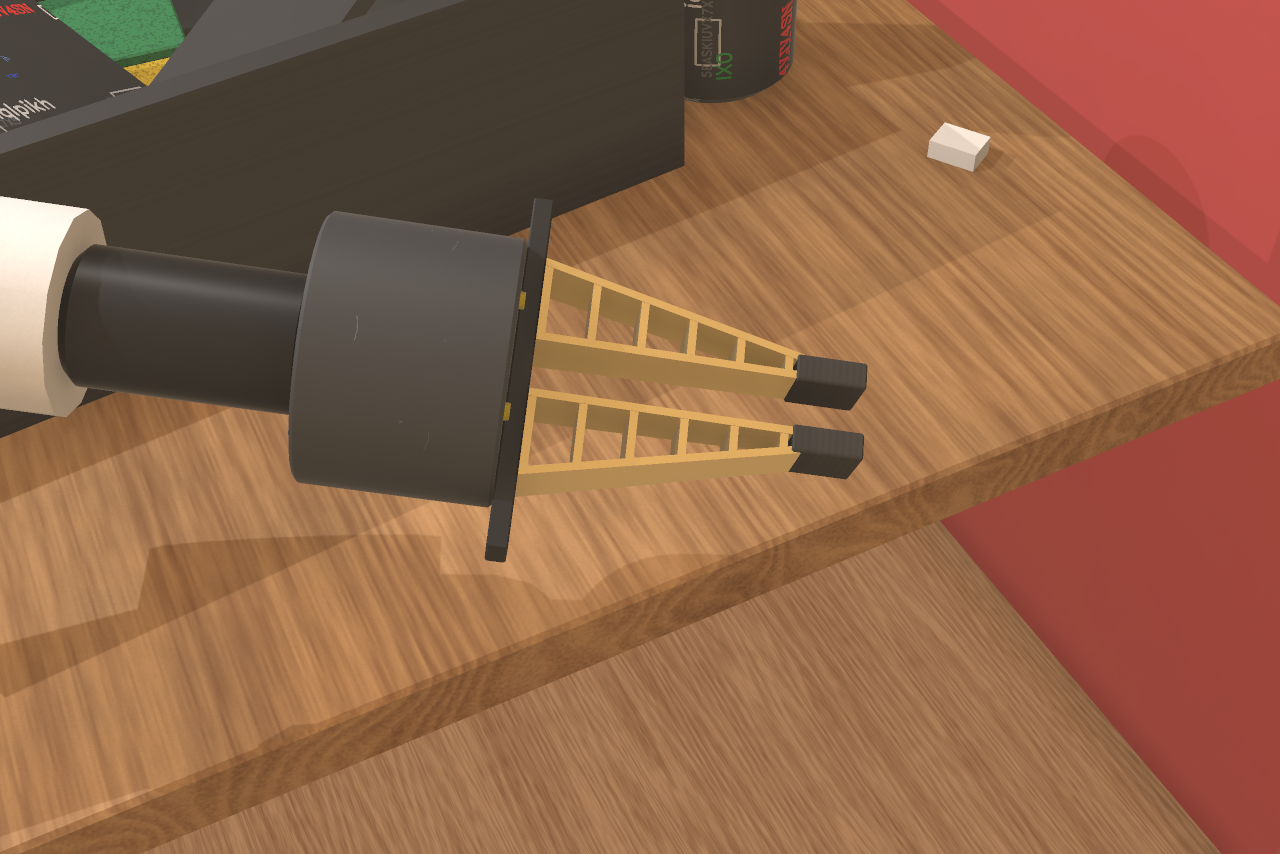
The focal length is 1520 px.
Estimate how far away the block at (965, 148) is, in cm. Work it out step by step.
Actual size ≈ 2.7 cm
Endpoints: (931, 138), (985, 155)
Size in pixels = sqrt((985 - 931)^2 + (155 - 138)^2) = 57 px
Distance from the camera = focal length * actual size / size in pixels = 1520 * 2.7 / 57 = 72.0 cm
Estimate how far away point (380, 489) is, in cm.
42.3
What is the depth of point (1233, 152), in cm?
88.8
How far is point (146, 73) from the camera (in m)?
0.733
